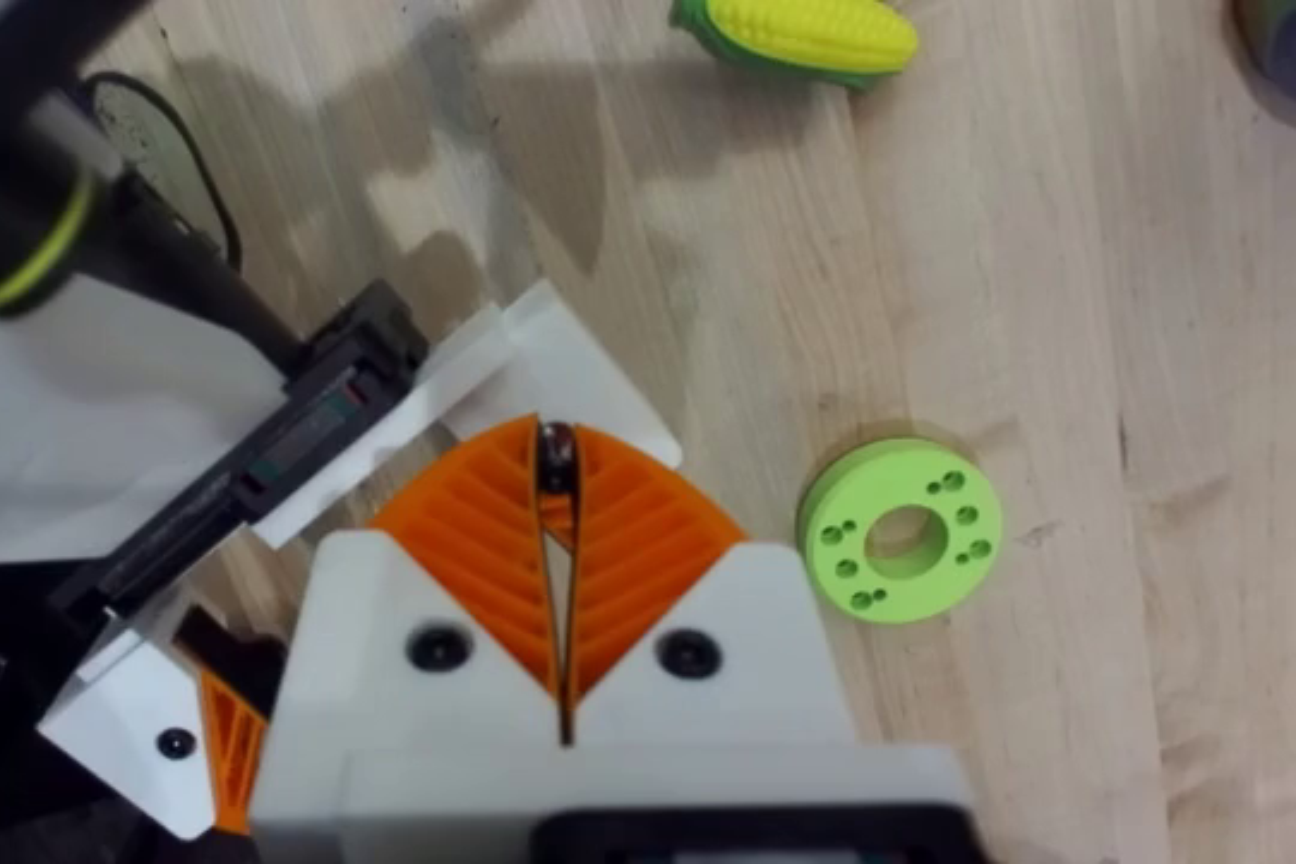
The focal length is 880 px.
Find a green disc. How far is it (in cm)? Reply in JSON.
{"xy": [903, 471], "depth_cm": 38.3}
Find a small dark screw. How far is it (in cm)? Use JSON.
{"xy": [685, 649], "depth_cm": 11.9}
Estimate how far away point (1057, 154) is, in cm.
35.9
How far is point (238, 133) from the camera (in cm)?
35.0
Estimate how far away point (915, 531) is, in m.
0.412
